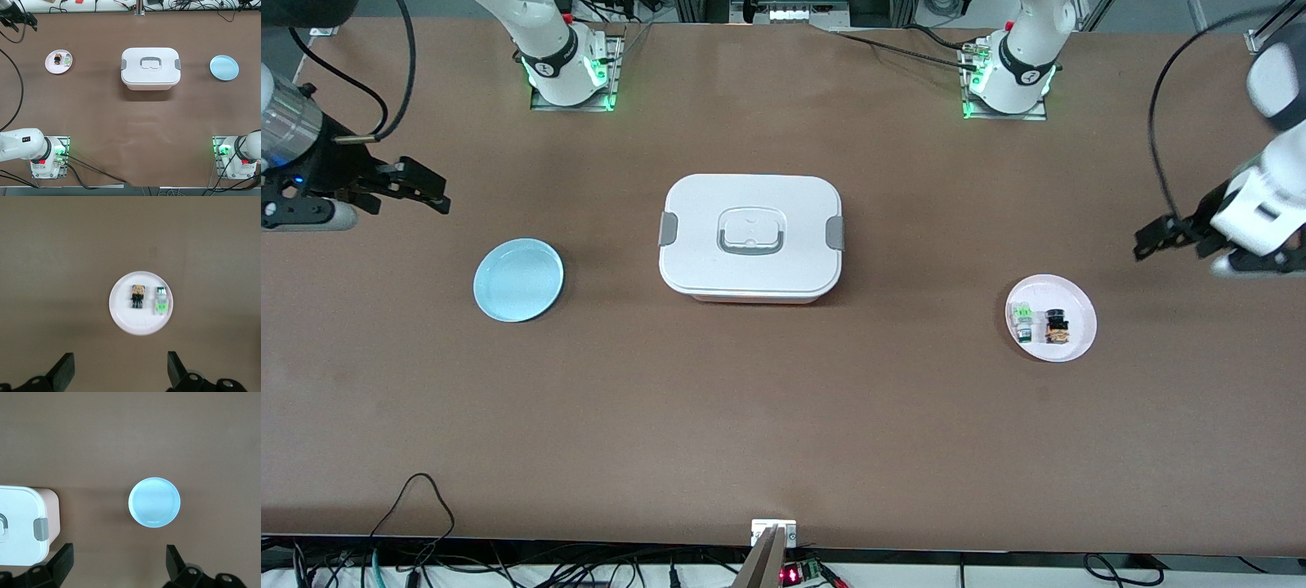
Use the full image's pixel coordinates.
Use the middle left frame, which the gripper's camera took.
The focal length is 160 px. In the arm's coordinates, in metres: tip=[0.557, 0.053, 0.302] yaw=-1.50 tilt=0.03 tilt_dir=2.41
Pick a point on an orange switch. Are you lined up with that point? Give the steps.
Orange switch: at (137, 296)
Where the gripper would land: (130, 305)
Offset right in the picture ≈ 0.022 m
Offset up in the picture ≈ 0.029 m
Picture right, in the arm's axes = (cos(yaw), sin(yaw)) = (cos(-1.50), sin(-1.50)) = (0.071, -0.997)
Picture up, in the arm's axes = (-sin(yaw), cos(yaw)) = (0.997, 0.071)
Move = offset right × picture right + offset up × picture up = 0.022 × (0.071, -0.997) + 0.029 × (0.997, 0.071) = (0.030, -0.020) m
Target = tip + move = (0.557, 0.053) + (0.030, -0.020) = (0.587, 0.033) m
Length of the move = √(0.030² + (-0.020)²) = 0.036 m
Lined up (within 0.02 m)? 0.036 ≥ 0.02, so no
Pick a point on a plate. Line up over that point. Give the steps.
Plate: at (122, 314)
Where the gripper would land: (130, 305)
Offset right in the picture ≈ -0.024 m
Offset up in the picture ≈ -0.026 m
Picture right, in the arm's axes = (cos(yaw), sin(yaw)) = (cos(-1.50), sin(-1.50)) = (0.071, -0.997)
Picture up, in the arm's axes = (-sin(yaw), cos(yaw)) = (0.997, 0.071)
Move = offset right × picture right + offset up × picture up = -0.024 × (0.071, -0.997) + (-0.026) × (0.997, 0.071) = (-0.028, 0.022) m
Target = tip + move = (0.557, 0.053) + (-0.028, 0.022) = (0.529, 0.075) m
Length of the move = √((-0.028)² + 0.022²) = 0.036 m
Lined up already (within 0.02 m)? 0.036 ≥ 0.02, so no
